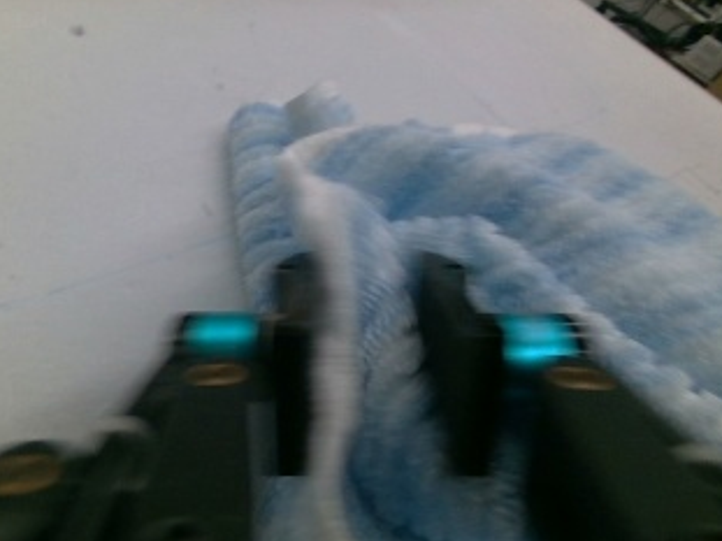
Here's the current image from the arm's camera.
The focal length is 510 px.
Between the point at column 149, row 419 and the point at column 163, row 256, the more distant from the lens is the point at column 163, row 256.
Out of the point at column 219, row 142 and the point at column 258, row 233, closest to the camera is the point at column 258, row 233.
The scene depth at the point at column 175, row 391 is 6.4 centimeters.
